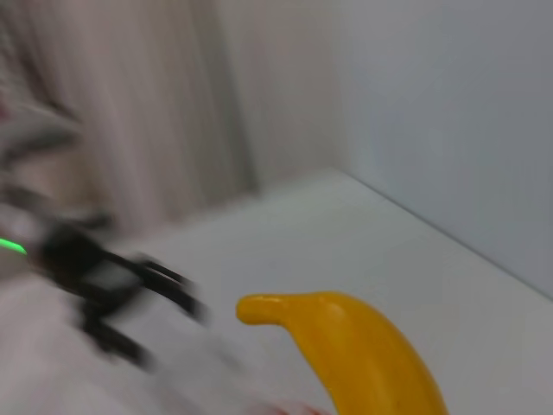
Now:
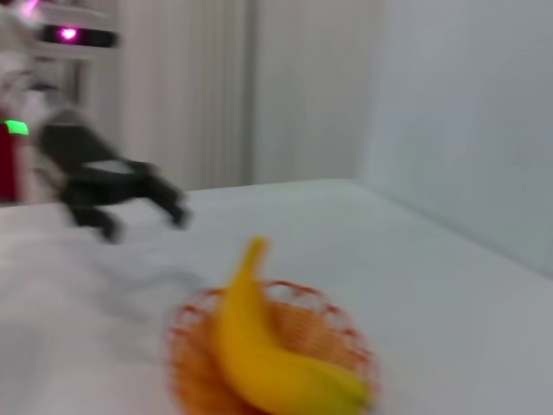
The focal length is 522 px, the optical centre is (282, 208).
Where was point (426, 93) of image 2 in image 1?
[421, 115]
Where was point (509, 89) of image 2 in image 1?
[505, 128]
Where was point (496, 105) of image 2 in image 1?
[493, 142]
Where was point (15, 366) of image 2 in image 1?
out of view
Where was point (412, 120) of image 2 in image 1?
[410, 139]
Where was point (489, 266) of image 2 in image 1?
[500, 318]
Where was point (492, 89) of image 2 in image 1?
[487, 125]
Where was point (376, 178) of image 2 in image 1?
[381, 188]
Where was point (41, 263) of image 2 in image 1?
[70, 371]
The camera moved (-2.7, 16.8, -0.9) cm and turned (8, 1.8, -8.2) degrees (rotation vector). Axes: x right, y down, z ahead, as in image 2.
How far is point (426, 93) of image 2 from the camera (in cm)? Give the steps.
In image 1: (421, 115)
Lens distortion: small
Without the rotation = (421, 115) rotated by (-8, -1.8, 8.2) degrees = (408, 208)
Disparity in y = 208 - 93 = 115 px
Pixels from centre = 208 - 208 = 0 px
Depth = (focal length · move down - pixels from centre · move ahead) / disparity = (522 · 16.8 - 0 · (-0.9)) / 115 = (8769.6 - 0) / 115 = 8769.6 / 115 = 76.3 cm
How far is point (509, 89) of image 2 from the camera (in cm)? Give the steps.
In image 1: (505, 128)
Lens distortion: small
Without the rotation = (505, 128) rotated by (-8, -1.8, 8.2) degrees = (488, 232)
Disparity in y = 232 - 89 = 143 px
Pixels from centre = 232 - 208 = 24 px
Depth = (focal length · move down - pixels from centre · move ahead) / disparity = (522 · 16.8 - 24 · (-0.9)) / 143 = (8769.6 - (-21.6)) / 143 = 8791.2 / 143 = 61.5 cm
